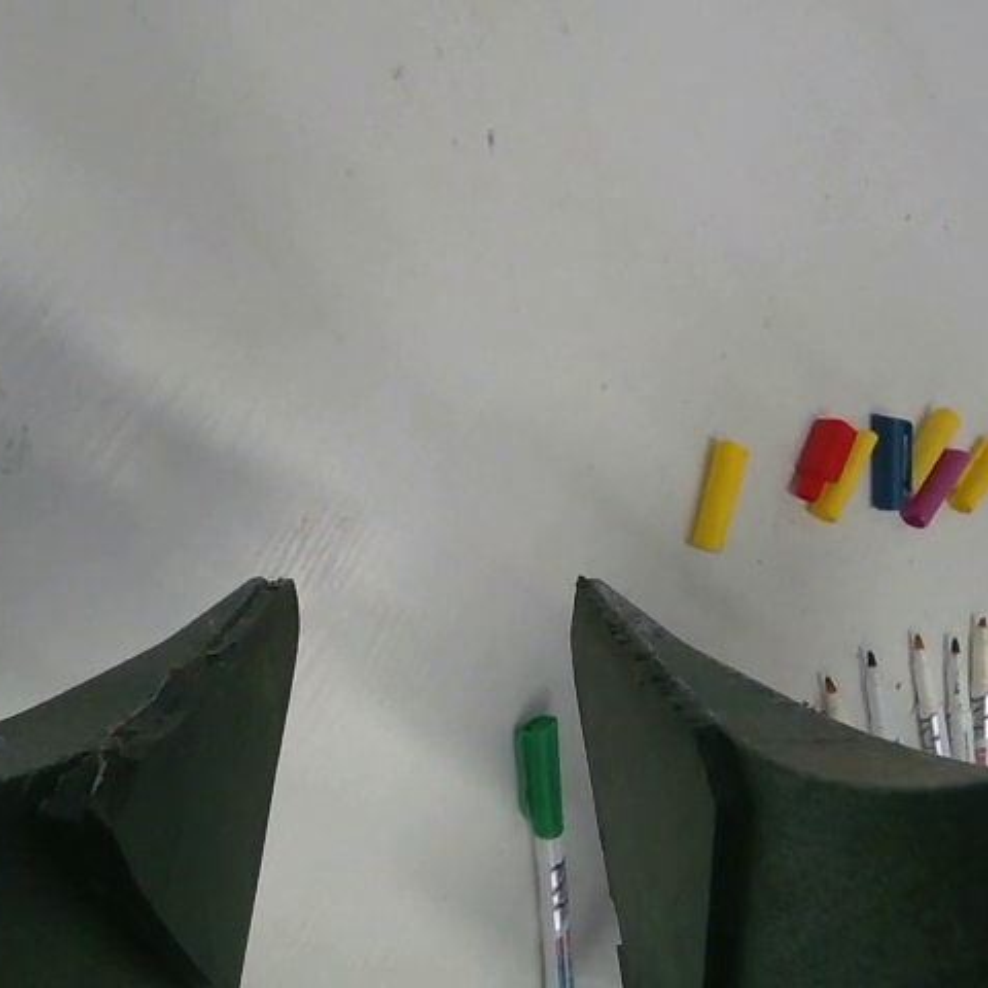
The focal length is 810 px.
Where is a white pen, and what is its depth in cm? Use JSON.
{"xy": [980, 657], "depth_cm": 38.9}
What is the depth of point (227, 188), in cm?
22.0
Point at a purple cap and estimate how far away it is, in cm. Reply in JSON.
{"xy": [916, 513], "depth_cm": 35.3}
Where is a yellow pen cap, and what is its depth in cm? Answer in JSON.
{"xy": [721, 495], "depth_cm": 30.0}
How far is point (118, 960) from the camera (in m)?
0.076
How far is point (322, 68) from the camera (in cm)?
22.8
